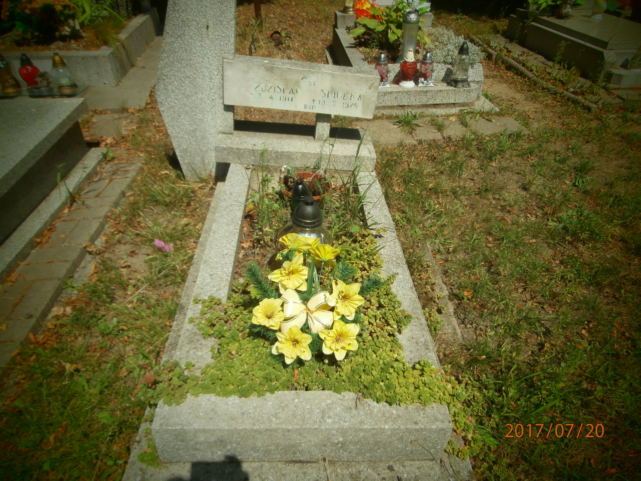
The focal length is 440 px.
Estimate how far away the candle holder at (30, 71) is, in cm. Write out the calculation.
Opposite edges: (20, 59), (38, 84)
True size ≈ 25.0 cm
Size in the image = √((38 - 20)² + (84 - 59)²) = 31 px
Distance from the camera = focal length · true size / size in the image = 440 · 25.0 / 31 = 354.8 cm
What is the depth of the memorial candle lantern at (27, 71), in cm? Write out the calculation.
Opposite edges: (20, 60), (37, 85)
True size ≈ 25.3 cm
Size in the image = √((37 - 20)² + (85 - 60)²) = 30 px
Distance from the camera = focal length · true size / size in the image = 440 · 25.3 / 30 = 371.1 cm
